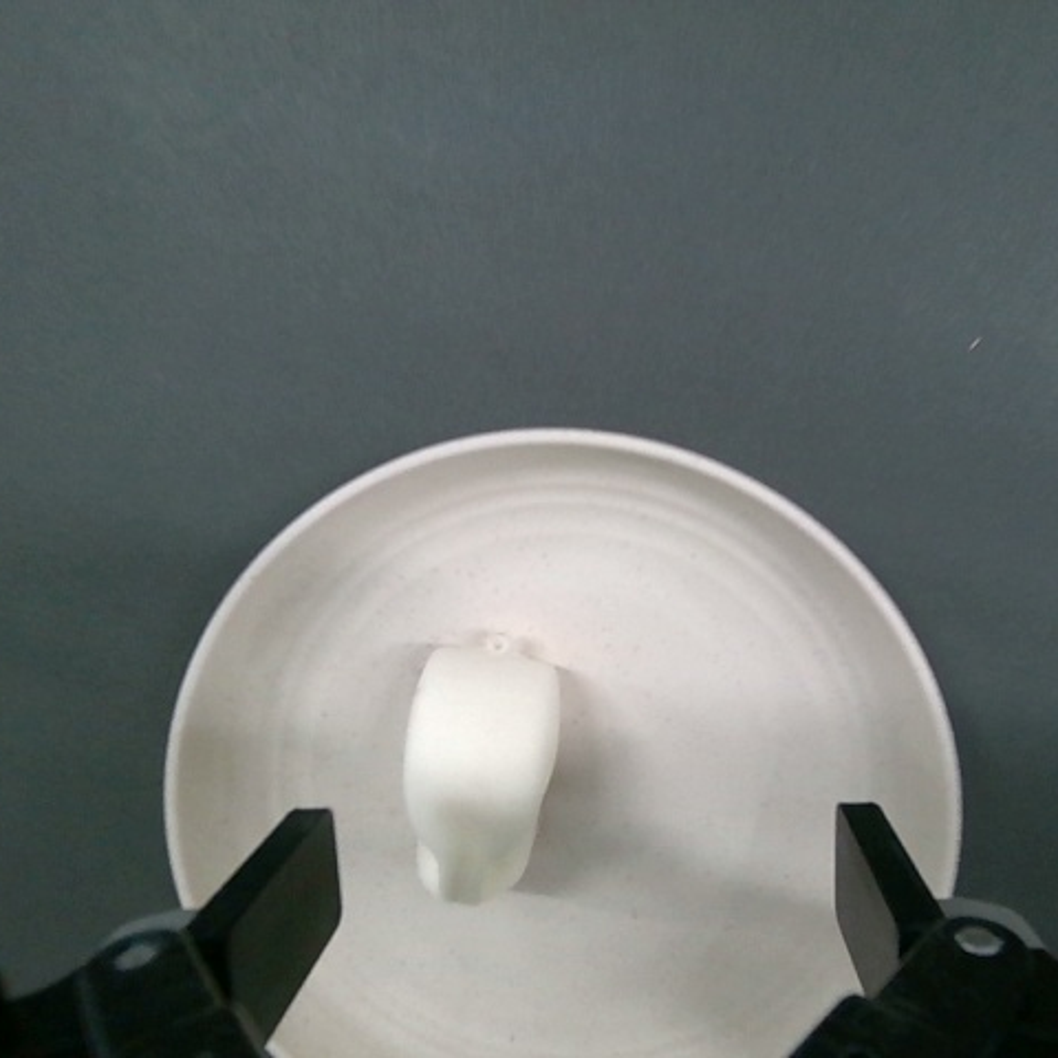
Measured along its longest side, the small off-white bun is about 6.6 cm.
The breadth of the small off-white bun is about 3.6 cm.
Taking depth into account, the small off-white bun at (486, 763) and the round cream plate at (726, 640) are 6.8 cm apart.
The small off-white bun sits 20.6 cm from the camera.
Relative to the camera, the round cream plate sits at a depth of 22.4 cm.
